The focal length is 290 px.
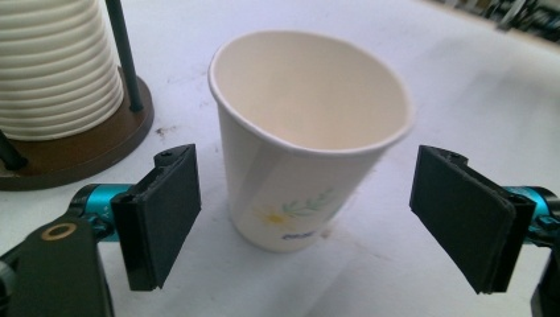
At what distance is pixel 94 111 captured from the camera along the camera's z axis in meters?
0.160

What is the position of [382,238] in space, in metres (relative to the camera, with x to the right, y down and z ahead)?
(0.055, 0.043, 0.154)

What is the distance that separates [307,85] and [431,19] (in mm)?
403

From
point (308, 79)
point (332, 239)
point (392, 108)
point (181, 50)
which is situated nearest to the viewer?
point (392, 108)

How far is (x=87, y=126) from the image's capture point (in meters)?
0.160

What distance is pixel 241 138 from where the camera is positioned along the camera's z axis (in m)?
0.084

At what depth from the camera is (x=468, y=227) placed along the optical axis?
0.075 metres

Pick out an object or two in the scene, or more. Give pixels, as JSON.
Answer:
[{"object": "cup", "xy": [307, 132]}]

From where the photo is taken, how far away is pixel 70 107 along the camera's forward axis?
0.488 ft

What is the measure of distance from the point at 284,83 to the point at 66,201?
0.400 ft

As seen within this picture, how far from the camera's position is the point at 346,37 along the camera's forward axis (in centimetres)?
32.8

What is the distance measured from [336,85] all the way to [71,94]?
13.3 centimetres

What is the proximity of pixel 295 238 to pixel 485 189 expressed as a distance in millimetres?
75

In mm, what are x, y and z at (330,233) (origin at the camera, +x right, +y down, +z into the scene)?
(27, 39, 151)

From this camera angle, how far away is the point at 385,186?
179 mm

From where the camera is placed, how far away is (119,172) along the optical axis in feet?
0.519

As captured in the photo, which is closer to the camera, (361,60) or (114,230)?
(114,230)

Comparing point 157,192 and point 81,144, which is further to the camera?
point 81,144
